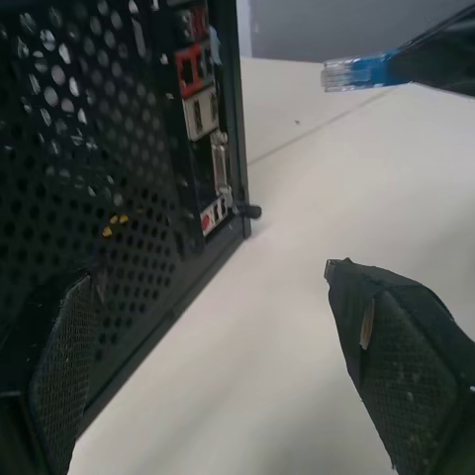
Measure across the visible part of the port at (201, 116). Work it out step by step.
True span ≈ 2.1 cm
Edge pixels: (198, 93), (205, 134)
Span in the image = √((205 − 198)² + (134 − 93)²) = 42 px
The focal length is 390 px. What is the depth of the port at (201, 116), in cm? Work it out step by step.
Distance from the camera = focal length × true span / span in the image = 390 × 2.1 / 42 = 19.5 cm
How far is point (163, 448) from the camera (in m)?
0.162
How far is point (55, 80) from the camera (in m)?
0.124
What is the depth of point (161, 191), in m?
0.184
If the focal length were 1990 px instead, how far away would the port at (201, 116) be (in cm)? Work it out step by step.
Distance from the camera = focal length × true span / span in the image = 1990 × 2.1 / 42 = 99.5 cm
